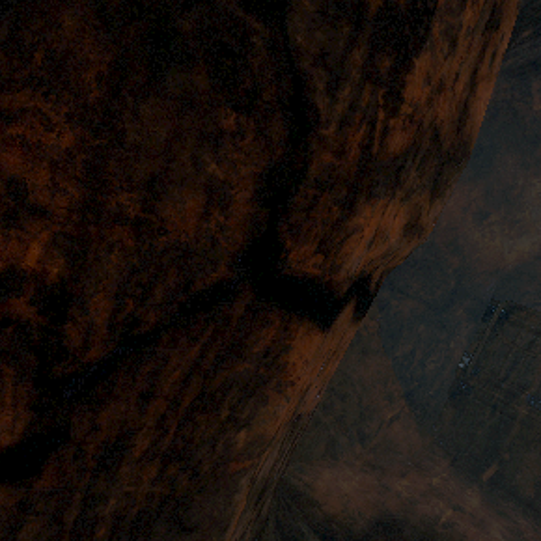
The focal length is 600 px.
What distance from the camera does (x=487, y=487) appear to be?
6.56m

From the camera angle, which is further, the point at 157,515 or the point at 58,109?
the point at 157,515

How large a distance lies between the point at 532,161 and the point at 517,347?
13.6ft

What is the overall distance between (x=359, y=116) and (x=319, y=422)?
4.19 m

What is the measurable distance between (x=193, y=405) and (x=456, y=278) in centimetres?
903

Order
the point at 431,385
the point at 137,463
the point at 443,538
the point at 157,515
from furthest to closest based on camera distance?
the point at 431,385, the point at 443,538, the point at 157,515, the point at 137,463

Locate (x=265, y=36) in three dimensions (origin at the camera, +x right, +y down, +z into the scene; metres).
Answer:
(-0.02, -0.48, 1.23)

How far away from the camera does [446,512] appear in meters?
5.32

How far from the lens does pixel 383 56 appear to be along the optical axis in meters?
1.37

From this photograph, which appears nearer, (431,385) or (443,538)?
(443,538)

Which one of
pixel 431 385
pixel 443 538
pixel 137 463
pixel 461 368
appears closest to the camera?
pixel 137 463

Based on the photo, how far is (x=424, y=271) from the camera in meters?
9.82

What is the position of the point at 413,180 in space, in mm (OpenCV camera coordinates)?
(362, -246, 1721)

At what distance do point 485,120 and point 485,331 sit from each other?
3.83 meters

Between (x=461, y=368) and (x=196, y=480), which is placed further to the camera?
(x=461, y=368)

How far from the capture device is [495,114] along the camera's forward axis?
9396 millimetres

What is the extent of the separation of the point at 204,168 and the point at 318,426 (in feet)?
14.0

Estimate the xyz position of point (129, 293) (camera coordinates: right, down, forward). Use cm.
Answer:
(-30, 5, 124)

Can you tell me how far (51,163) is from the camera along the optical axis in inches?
45.3

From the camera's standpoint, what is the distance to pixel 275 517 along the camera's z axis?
3317 millimetres

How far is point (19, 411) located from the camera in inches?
46.7

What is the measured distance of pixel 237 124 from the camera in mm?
1237

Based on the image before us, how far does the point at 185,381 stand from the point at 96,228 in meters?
0.44
